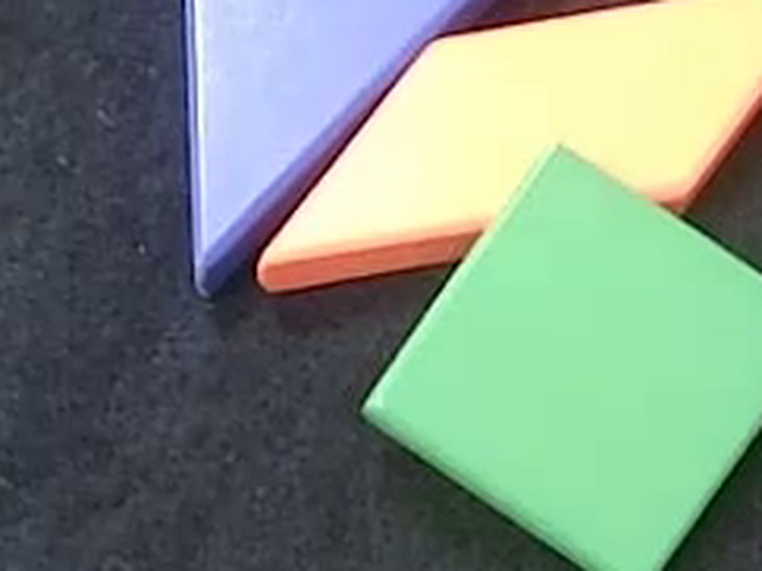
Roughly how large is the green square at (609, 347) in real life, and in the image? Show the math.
Real size ~ 3.5 cm
Opposite edges: (500, 507), (692, 228)
Apparent size = sqrt((692 - 500)**2 + (507 - 228)**2) = 339 px
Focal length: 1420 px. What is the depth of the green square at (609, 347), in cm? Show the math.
Distance = focal length * real size / apparent size = 1420 * 3.5 / 339 = 14.7 cm
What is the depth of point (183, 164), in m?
0.170
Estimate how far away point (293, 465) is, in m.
0.160
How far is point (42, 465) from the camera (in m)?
0.163
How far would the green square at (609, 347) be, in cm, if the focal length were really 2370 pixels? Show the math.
Distance = focal length * real size / apparent size = 2370 * 3.5 / 339 = 24.5 cm
